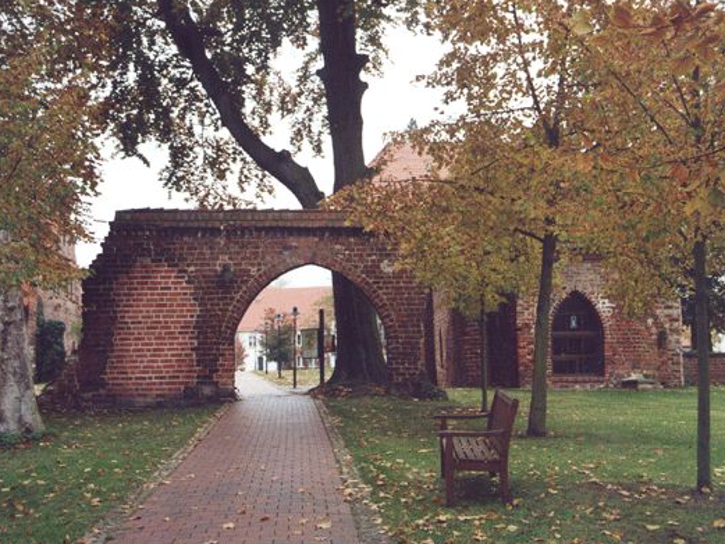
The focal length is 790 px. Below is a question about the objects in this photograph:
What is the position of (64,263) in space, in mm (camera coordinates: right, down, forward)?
(-5148, -142, 13763)

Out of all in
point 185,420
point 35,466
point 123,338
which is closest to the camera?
point 35,466

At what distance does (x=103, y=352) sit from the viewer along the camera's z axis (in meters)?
16.6

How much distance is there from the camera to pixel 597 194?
760 centimetres

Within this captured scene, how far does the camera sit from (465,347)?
2490 cm

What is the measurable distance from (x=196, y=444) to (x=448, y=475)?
5.17 m

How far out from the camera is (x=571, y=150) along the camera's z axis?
827 centimetres

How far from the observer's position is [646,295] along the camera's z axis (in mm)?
9889

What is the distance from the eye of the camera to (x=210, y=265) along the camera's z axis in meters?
17.0

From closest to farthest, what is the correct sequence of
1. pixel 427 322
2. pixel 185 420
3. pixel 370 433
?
pixel 370 433
pixel 185 420
pixel 427 322

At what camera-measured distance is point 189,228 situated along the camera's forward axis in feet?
55.5

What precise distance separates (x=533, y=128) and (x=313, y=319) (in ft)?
193

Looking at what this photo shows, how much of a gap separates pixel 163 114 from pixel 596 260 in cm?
1322

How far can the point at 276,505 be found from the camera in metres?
7.15

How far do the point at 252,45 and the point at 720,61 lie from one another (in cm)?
1548

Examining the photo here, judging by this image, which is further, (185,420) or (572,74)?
(185,420)

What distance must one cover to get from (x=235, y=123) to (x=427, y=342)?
755 cm

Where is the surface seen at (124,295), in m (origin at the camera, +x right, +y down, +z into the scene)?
(-5.02, 0.50, 16.75)

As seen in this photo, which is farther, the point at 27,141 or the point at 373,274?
the point at 373,274

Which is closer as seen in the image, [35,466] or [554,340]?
[35,466]

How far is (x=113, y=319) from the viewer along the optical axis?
16.7 meters

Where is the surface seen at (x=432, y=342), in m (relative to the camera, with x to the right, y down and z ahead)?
(1.77, 1.80, 19.87)

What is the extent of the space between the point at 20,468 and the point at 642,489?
7049mm
